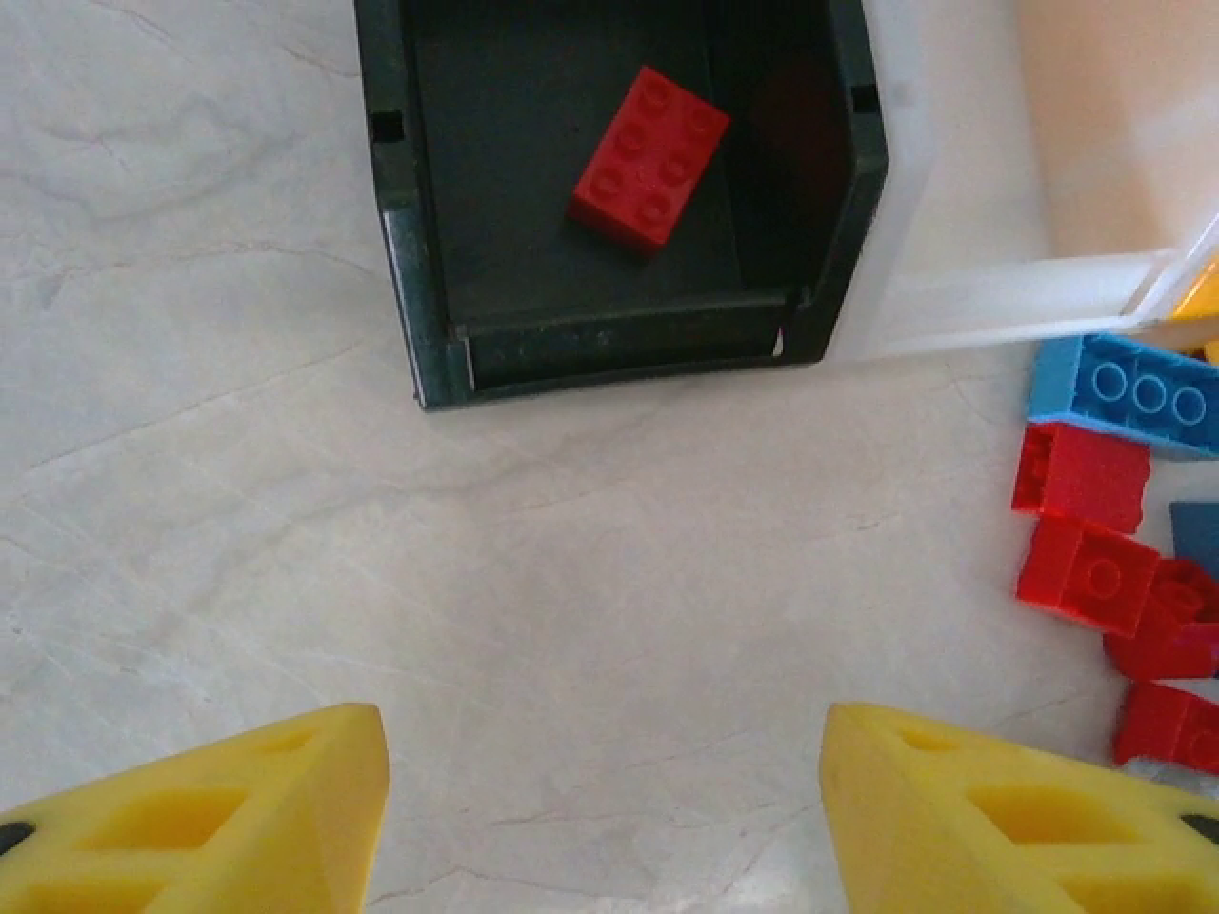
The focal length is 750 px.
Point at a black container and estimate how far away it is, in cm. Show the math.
Location: (429, 288)
Edges: (378, 207), (887, 145)
Span in pixels = √((887 − 378)² + (207 − 145)²) = 513 px
True span ≈ 12.0 cm
Depth = focal length × true span ÷ span in pixels = 750 × 12.0 ÷ 513 = 17.5 cm
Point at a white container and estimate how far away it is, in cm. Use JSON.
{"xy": [993, 288], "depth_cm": 22.3}
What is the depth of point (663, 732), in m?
0.243
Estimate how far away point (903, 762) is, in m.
0.072
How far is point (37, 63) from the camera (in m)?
0.222
